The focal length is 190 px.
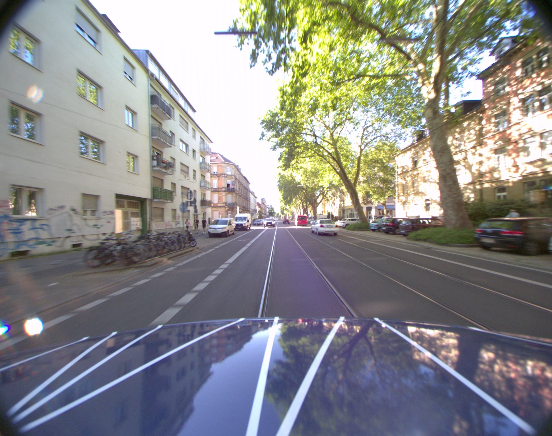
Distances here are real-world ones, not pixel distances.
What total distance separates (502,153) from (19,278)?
34787 mm

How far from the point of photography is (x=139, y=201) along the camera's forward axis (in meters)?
15.5

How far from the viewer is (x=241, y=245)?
41.9 ft

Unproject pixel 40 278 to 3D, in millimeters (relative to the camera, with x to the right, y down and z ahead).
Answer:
(-7464, 1831, 6119)

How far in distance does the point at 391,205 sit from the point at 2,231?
176ft

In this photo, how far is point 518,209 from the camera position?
1436 cm

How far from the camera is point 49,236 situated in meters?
9.18

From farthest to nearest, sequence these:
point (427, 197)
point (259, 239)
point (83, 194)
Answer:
1. point (427, 197)
2. point (259, 239)
3. point (83, 194)

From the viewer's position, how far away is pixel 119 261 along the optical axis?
277 inches

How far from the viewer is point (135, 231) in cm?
1547

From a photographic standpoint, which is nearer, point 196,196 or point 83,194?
point 83,194

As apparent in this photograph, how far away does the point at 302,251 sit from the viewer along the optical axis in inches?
381

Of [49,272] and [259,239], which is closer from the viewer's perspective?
[49,272]

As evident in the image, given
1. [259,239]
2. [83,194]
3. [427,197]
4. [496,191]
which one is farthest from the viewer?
[427,197]

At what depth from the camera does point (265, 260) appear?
25.6 feet

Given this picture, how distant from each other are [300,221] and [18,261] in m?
30.4

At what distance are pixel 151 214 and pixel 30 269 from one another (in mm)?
10163

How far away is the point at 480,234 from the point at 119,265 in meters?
14.8

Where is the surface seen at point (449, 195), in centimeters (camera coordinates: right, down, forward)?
(980, -141, 1104)

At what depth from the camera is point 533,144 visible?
15.6m

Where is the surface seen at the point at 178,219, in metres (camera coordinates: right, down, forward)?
(-10.81, -0.10, 21.37)

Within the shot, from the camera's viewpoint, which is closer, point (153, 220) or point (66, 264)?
point (66, 264)

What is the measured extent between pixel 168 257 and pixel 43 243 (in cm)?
574
